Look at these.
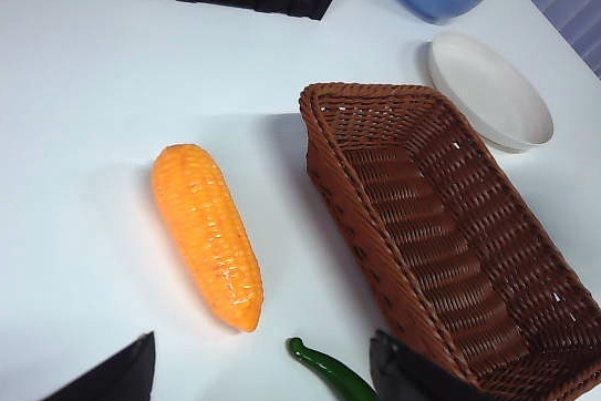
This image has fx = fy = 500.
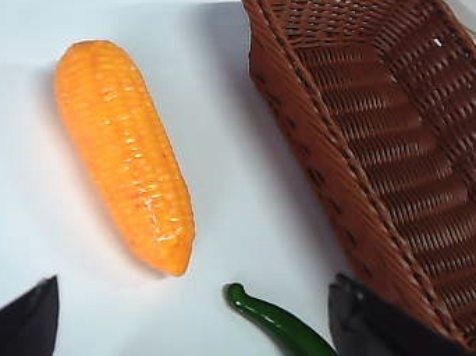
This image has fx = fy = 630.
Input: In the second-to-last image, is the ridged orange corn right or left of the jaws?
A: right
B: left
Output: B: left
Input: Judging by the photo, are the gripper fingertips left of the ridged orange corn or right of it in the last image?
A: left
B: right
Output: B: right
